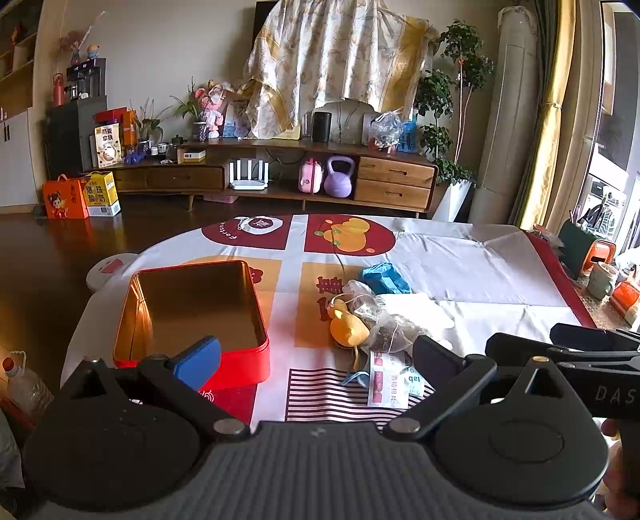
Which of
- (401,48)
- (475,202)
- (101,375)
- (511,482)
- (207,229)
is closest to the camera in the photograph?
(511,482)

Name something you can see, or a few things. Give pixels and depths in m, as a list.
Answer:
- yellow plush toy (348, 326): 0.373 m
- open red tin (192, 312): 0.428 m

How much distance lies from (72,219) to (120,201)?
443 millimetres

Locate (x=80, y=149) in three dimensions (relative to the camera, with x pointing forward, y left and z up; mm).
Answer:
(1569, 1752, 870)

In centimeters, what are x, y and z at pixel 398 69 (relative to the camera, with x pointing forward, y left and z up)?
(162.8, -54.2, 131.5)

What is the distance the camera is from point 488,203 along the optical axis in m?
1.807

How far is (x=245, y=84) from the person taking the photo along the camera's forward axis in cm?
166.2

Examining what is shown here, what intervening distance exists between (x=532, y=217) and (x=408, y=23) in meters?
1.539

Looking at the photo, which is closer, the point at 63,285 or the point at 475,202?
the point at 63,285

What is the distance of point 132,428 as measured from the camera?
5.1 cm

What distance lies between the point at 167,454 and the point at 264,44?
2.047 metres

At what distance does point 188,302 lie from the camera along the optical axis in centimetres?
43.9

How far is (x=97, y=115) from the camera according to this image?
1.606 meters

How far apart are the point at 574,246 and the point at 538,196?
1179 mm

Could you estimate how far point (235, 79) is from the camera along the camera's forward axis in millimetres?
1710

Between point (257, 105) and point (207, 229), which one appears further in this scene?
point (257, 105)

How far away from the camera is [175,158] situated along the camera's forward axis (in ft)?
5.751

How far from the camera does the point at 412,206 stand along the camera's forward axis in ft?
6.190
